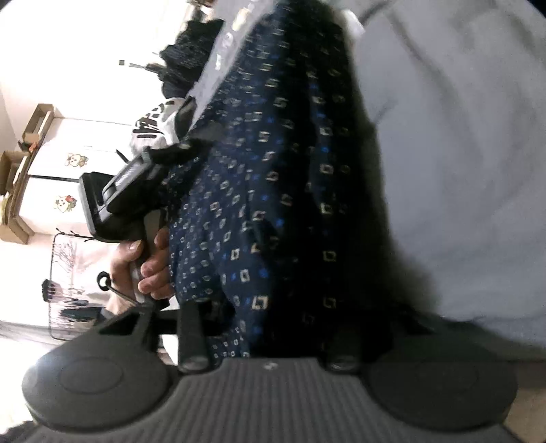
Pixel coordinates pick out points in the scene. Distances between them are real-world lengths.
Straight-line distance, the spot at pixel (450, 148) to the spot at pixel (302, 399): 11.0 cm.
Looking through the camera, the spot at pixel (125, 123) is about 229.1 cm away.
A string stretched from the spot at pixel (143, 302) to the spot at pixel (320, 133) would measure 24.5 cm.
Comparing the spot at pixel (302, 399) with the spot at pixel (450, 148), the object at greater depth is the spot at pixel (450, 148).
From the viewpoint, the spot at pixel (130, 120) is farther than the spot at pixel (403, 237) by approximately 215.9 cm.
The spot at pixel (320, 133) sits 11.1 cm from the camera.
